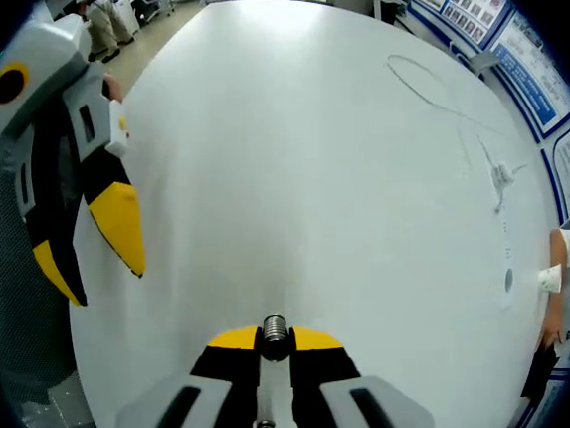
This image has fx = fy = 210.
- the surface at (273, 278) or the spring located at (274, 330) nearer camera: spring located at (274, 330)
- the surface at (178, 115) depth beyond the surface at (412, 320) (cm): 4.0
- distance camera to the surface at (251, 259) (cm): 15.5
